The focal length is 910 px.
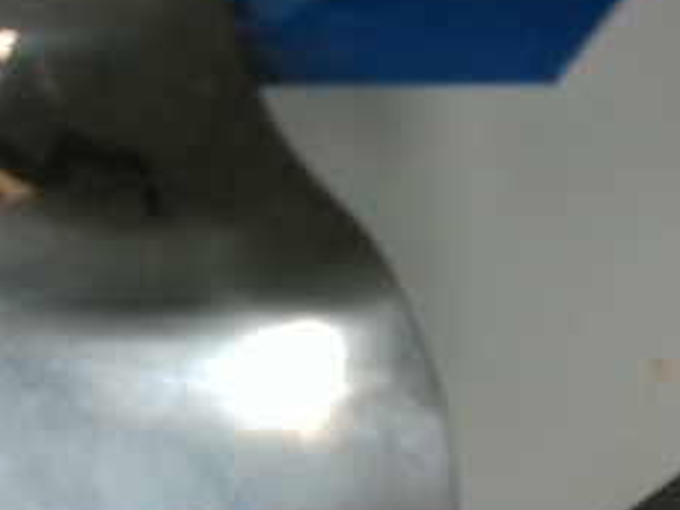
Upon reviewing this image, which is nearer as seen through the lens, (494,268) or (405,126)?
(405,126)

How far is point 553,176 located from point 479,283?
2.7 cm

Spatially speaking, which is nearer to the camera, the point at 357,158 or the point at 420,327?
the point at 357,158

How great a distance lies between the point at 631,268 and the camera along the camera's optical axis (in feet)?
0.666

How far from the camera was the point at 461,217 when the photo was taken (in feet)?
0.604

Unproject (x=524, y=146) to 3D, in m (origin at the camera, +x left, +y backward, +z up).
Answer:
(-0.037, -0.181, 0.022)

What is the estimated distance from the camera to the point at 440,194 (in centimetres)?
18.0

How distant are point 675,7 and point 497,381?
3.44 inches

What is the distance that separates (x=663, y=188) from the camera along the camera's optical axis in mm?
196

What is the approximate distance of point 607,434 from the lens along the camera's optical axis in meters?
0.225

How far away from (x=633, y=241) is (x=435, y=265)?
0.154 ft

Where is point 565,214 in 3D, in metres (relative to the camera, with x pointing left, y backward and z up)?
(-0.048, -0.191, 0.008)

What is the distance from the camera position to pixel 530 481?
0.225 metres

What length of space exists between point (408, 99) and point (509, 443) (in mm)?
92

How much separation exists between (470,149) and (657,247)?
5.5cm

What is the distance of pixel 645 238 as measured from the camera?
200 millimetres

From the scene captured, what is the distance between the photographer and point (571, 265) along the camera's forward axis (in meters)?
0.198

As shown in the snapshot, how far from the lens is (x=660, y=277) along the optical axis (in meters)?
0.207

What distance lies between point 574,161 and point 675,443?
91 mm

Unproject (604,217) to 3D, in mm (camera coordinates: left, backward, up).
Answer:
(-57, -195, 8)
